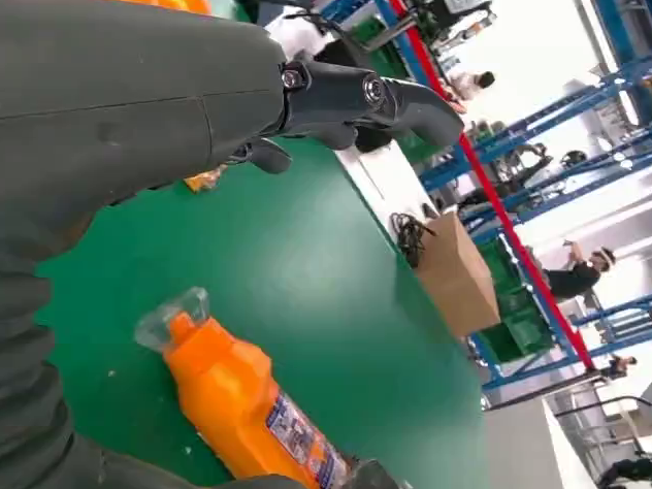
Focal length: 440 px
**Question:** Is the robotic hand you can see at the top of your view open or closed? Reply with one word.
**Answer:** Open

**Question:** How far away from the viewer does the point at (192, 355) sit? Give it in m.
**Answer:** 0.330

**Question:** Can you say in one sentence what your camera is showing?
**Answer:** A dark robotic hand reaches over a green tabletop with an orange package on it, in a workshop with blue shelving and people in the background.

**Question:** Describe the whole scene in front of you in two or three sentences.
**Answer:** The view is tilted, with a dark robotic arm and hand stretching over a green work surface where an orange package with a printed label lies. Beyond the surface are a brown cardboard box, a coiled black cable and green bins. Blue metal racks with a red bar stand further back, and several people can be seen in the bright room behind them.

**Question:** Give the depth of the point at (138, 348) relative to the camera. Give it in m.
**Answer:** 0.349

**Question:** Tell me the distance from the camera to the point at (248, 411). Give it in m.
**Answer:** 0.324

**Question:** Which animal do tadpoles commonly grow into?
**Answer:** Tadpoles commonly grow into frogs or toads.

